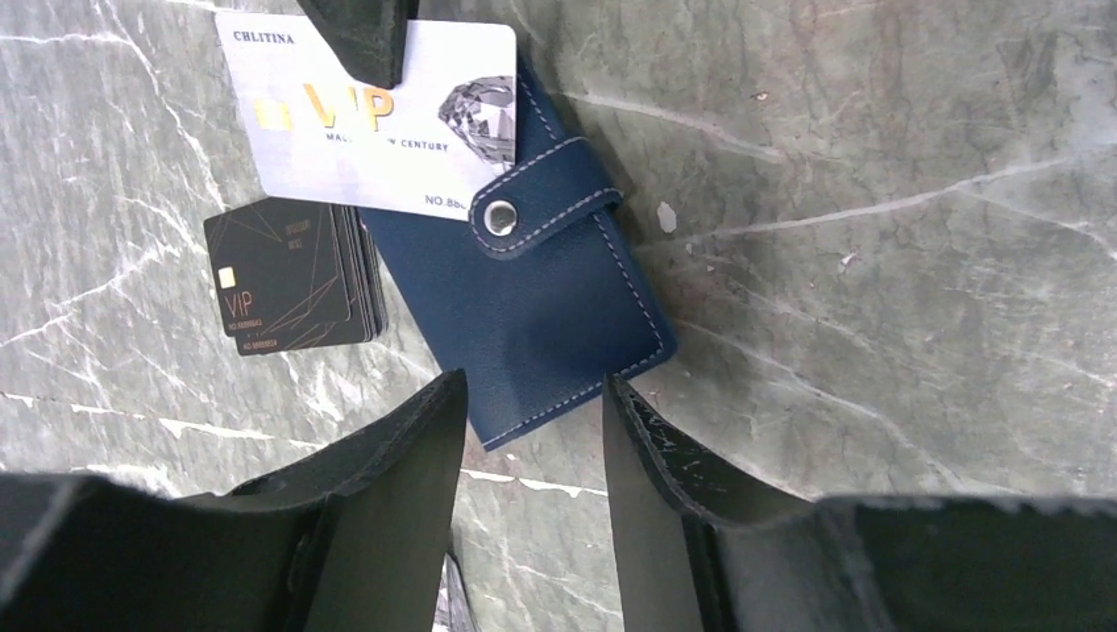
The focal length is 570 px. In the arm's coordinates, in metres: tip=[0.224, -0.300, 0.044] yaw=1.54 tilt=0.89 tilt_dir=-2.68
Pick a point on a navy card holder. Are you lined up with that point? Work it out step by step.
Navy card holder: pixel (539, 302)
Spot straight below the gripper: (566, 373)
Error right in the picture ≈ -0.008 m
Error up in the picture ≈ 0.020 m
Picture right, in the arm's axes = (cos(yaw), sin(yaw)) = (cos(1.54), sin(1.54)) = (0.031, 1.000)
Picture up, in the arm's axes = (-sin(yaw), cos(yaw)) = (-1.000, 0.031)
Move = error right × picture right + error up × picture up = -0.008 × (0.031, 1.000) + 0.020 × (-1.000, 0.031) = (-0.020, -0.007) m
New position = tip + move = (0.224, -0.300) + (-0.020, -0.007) = (0.204, -0.307) m
Distance to move = √((-0.020)² + (-0.007)²) = 0.021 m
Lined up (within 0.02 m)? 0.021 ≥ 0.02, so no
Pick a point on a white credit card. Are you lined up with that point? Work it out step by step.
White credit card: pixel (395, 119)
Spot straight below the gripper: (566, 373)
Error right in the picture ≈ -0.047 m
Error up in the picture ≈ 0.072 m
Picture right, in the arm's axes = (cos(yaw), sin(yaw)) = (cos(1.54), sin(1.54)) = (0.031, 1.000)
Picture up, in the arm's axes = (-sin(yaw), cos(yaw)) = (-1.000, 0.031)
Move = error right × picture right + error up × picture up = -0.047 × (0.031, 1.000) + 0.072 × (-1.000, 0.031) = (-0.073, -0.045) m
New position = tip + move = (0.224, -0.300) + (-0.073, -0.045) = (0.151, -0.345) m
Distance to move = √((-0.073)² + (-0.045)²) = 0.086 m
Lined up (within 0.02 m)? 0.086 ≥ 0.02, so no
